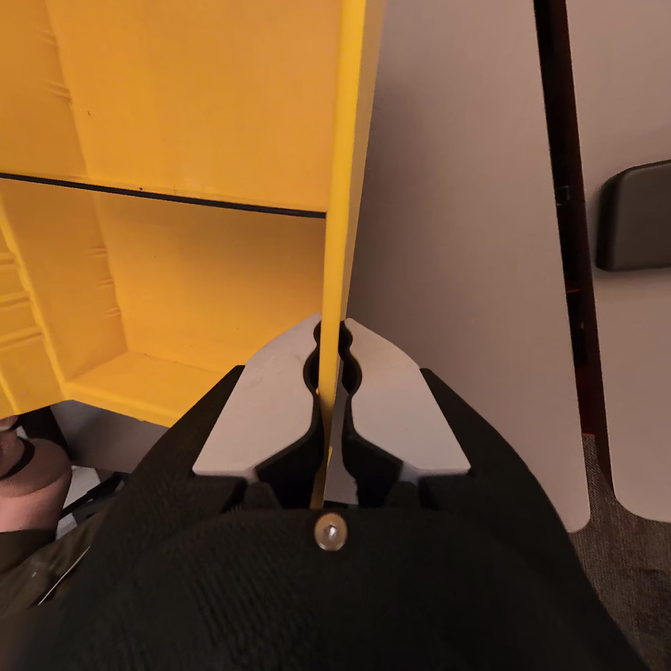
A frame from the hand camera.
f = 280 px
For pixel [567, 546] versus pixel [226, 422], closer to the camera is pixel [567, 546].
Pixel [36, 339] appears at a camera distance of 18.1 cm.
In this image, the depth of pixel [563, 28] is roughly 16.9 cm.
